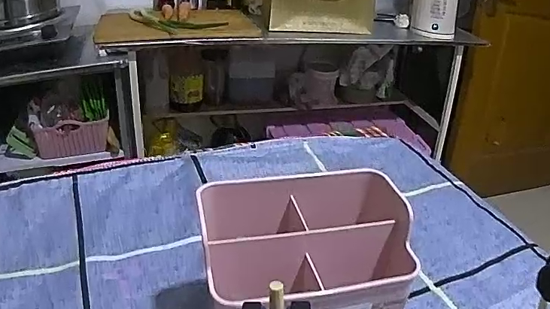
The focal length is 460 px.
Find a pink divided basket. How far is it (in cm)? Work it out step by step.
Pixel: (332, 234)
Endpoints: (209, 285), (418, 268)
Apparent span = √((418 − 209)² + (285 − 268)²) = 210 px
Actual span ≈ 15.2 cm
Depth = focal length × actual span ÷ apparent span = 460 × 15.2 ÷ 210 = 33.3 cm
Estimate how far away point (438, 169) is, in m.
0.66
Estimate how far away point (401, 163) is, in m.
0.66
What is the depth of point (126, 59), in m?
1.08
